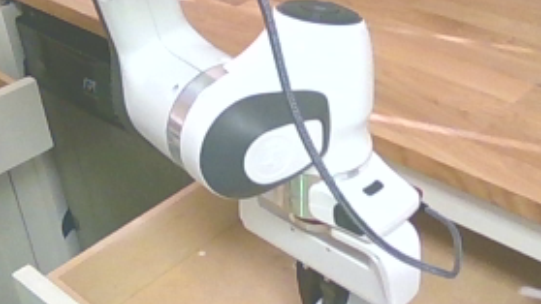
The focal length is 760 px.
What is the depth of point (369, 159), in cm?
64.5
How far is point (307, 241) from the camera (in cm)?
69.6
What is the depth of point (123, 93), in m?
0.613
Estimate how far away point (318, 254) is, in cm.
69.1
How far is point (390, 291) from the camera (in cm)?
63.5
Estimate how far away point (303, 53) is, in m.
0.566
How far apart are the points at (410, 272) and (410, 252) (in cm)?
1.8
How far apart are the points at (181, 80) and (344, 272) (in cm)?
23.1
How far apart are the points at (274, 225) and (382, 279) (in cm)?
13.3
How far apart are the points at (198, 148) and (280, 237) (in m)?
0.212
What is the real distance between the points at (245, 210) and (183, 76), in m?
0.215
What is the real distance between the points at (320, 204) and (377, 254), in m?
0.062
